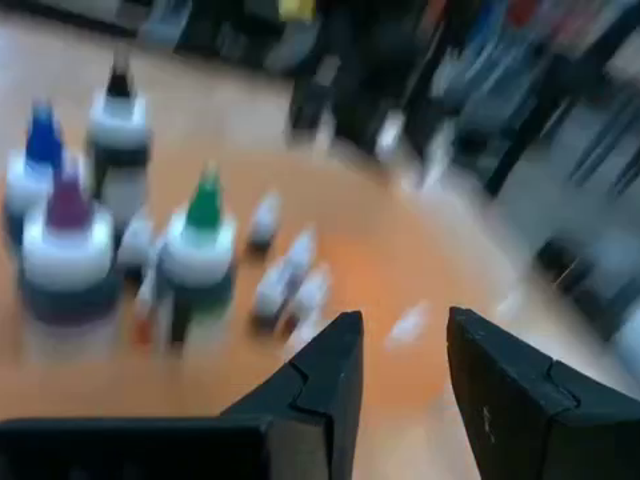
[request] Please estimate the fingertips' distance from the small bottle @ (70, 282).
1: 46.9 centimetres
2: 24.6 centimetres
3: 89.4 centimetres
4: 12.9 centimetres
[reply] 4
